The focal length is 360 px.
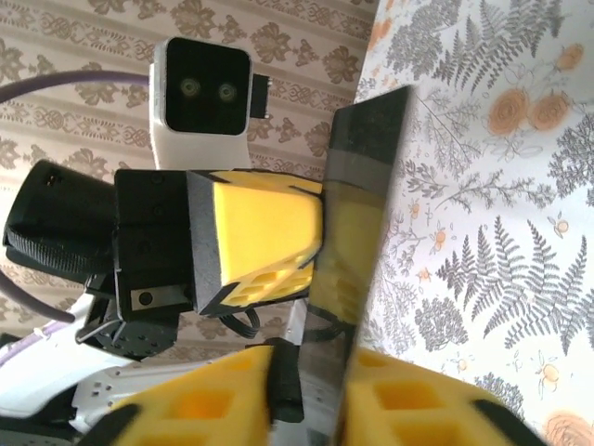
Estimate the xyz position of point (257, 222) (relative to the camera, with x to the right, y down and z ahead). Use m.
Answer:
(-0.013, 0.000, 0.112)

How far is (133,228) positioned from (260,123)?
0.552m

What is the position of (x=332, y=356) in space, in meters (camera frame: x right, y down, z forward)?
(0.007, 0.029, 0.078)

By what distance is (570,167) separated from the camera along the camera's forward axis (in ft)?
0.824

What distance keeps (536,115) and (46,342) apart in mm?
452

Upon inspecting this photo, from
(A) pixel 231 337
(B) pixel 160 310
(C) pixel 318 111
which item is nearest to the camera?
(B) pixel 160 310

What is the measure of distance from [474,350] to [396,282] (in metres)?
0.135

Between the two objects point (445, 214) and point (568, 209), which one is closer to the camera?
point (568, 209)

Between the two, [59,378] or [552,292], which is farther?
[59,378]

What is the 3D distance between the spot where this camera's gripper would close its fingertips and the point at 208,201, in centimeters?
6.2

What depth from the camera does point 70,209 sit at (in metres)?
0.203

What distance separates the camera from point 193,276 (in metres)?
0.152

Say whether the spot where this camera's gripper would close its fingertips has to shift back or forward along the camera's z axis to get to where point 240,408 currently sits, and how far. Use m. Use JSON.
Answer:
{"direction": "back", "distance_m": 0.031}

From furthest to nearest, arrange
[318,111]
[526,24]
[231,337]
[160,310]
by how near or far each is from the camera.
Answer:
[231,337] > [318,111] > [526,24] > [160,310]

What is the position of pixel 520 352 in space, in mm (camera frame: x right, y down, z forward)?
(164, 96, 266)

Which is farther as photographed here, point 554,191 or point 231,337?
point 231,337

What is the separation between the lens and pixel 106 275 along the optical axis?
0.242m

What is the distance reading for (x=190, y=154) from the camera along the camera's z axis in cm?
17.5

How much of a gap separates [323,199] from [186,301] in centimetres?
9.5

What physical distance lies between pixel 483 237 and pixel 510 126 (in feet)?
0.318

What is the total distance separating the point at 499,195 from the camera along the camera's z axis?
306mm

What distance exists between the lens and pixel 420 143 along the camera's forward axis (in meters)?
0.426

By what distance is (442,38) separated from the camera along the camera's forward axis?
418mm

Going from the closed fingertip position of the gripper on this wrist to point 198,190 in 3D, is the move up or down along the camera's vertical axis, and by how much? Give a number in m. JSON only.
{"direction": "up", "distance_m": 0.048}

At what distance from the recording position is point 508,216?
0.966 feet

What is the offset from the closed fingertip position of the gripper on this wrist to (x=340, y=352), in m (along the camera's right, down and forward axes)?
(0.007, -0.009, -0.019)

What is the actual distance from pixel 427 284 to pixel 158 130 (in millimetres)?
309
